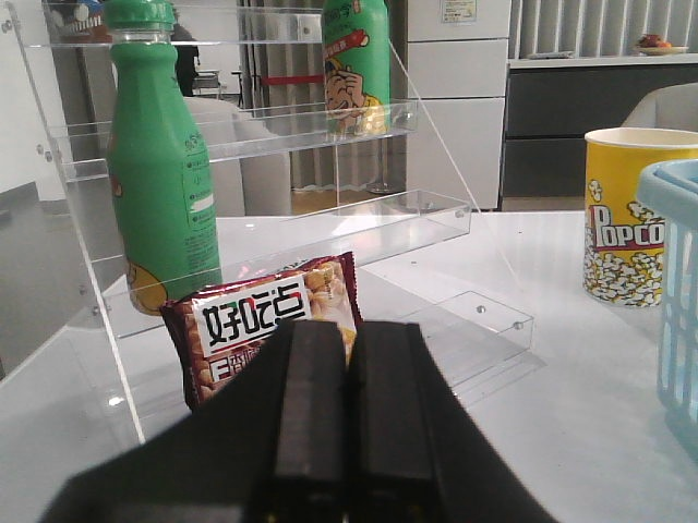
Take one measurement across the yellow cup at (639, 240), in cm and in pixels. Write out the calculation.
True size: about 19.6 cm
Endpoints: (639, 306), (641, 129)
Size in pixels = sqrt((641 - 639)^2 + (306 - 129)^2) = 177 px
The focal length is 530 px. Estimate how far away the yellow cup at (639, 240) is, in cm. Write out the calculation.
Distance from the camera = focal length * true size / size in pixels = 530 * 19.6 / 177 = 58.7 cm
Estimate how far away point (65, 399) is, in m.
0.464
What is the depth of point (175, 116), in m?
0.351
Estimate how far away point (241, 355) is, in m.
0.351
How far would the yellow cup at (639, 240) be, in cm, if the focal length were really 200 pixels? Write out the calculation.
Distance from the camera = focal length * true size / size in pixels = 200 * 19.6 / 177 = 22.1 cm
